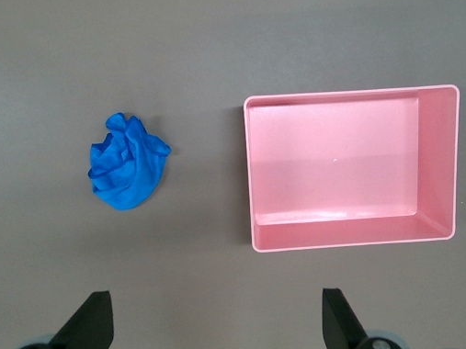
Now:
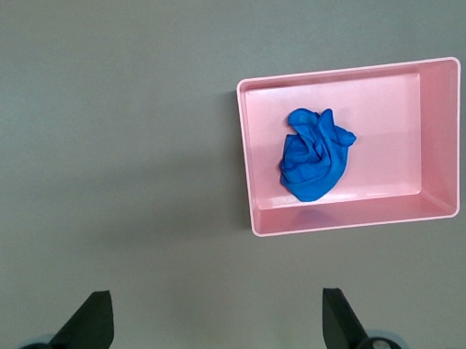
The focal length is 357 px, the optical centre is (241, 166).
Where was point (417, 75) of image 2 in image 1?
[416, 100]
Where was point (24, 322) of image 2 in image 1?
[12, 332]
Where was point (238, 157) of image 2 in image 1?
[240, 172]
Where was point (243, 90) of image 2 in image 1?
[248, 106]
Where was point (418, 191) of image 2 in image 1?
[414, 212]
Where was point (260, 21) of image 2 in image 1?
[267, 41]
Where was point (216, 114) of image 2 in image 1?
[220, 129]
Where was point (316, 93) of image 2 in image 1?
[319, 112]
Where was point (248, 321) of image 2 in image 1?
[242, 337]
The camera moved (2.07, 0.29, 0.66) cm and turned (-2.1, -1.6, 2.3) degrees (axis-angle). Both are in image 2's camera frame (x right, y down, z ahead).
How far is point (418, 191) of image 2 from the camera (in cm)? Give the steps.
Same point in image 1: (414, 212)
Lens distortion: small
With the camera's turn undone = (414, 212) rotated by (2.1, 1.6, -2.3) degrees = (427, 192)
Parallax in x = 427 - 418 = 9 px, too small to triangulate
Depth ≈ 63.6 cm
